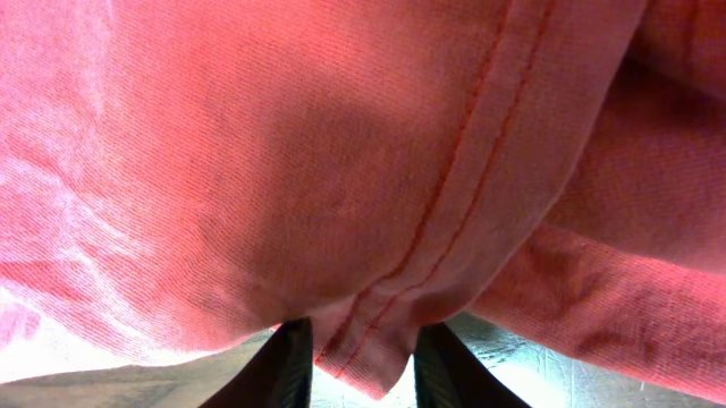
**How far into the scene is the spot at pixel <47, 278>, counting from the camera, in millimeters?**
91 mm.

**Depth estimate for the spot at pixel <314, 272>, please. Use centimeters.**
7.9 cm.

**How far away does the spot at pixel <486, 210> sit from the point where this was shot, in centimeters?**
7.1 cm.

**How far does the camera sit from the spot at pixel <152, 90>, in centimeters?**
7.5 cm.

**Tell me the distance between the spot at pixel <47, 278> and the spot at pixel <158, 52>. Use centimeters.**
6.4 cm.

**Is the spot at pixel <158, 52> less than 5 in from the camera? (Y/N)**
Y.

